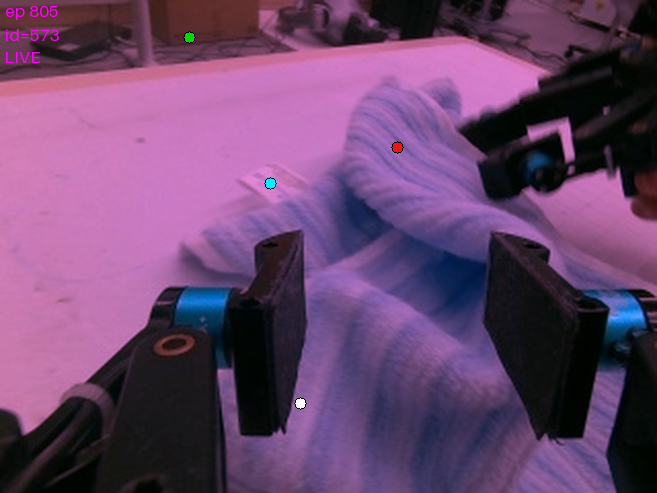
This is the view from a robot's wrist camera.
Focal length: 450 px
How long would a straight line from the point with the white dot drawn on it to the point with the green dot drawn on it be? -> 243.3 centimeters
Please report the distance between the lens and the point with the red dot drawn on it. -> 23.5 centimeters
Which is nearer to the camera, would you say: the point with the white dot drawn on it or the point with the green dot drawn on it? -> the point with the white dot drawn on it
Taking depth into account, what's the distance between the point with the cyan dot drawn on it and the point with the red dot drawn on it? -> 7.3 centimeters
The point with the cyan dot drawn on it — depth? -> 25.2 centimeters
